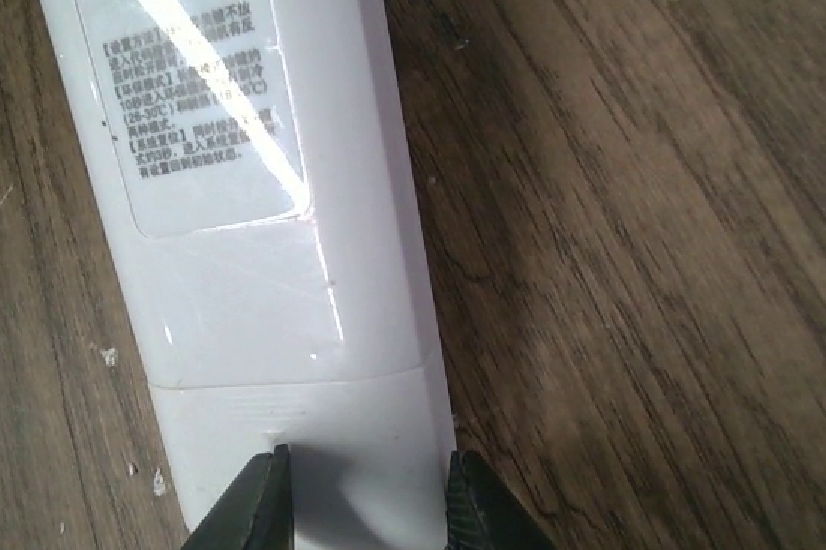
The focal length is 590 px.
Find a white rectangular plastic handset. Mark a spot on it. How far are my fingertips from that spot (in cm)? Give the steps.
Where the fingertips would meet: at (395, 486), depth ≈ 9.5 cm
White rectangular plastic handset: at (227, 65), depth ≈ 8.2 cm
Forward = object depth − fingertip depth = 8.2 − 9.5 = -1.3 cm
Right of the fingertips ≈ -2.4 cm
Down from the fingertips ≈ -6.4 cm
Total distance = √(forward² + right² + down²) = √((-1.3)² + (-2.4)² + (-6.4)²) = 7.0 cm
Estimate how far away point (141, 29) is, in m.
0.084
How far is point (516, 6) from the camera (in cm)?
11.7
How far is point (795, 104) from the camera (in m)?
0.100
